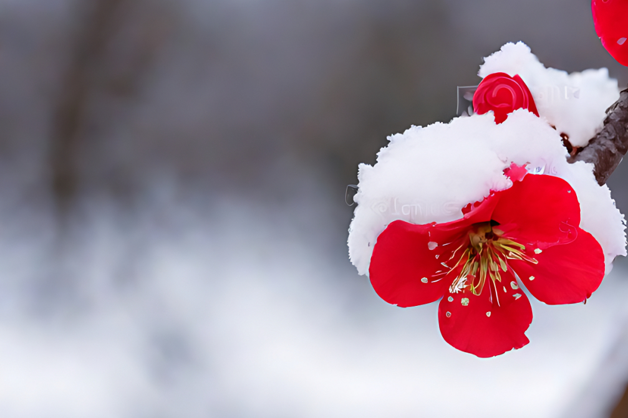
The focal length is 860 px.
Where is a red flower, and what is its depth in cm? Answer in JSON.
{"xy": [492, 262], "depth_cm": 10.2}
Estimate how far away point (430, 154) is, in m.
0.095
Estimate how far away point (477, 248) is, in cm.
10.0
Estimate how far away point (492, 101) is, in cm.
10.3
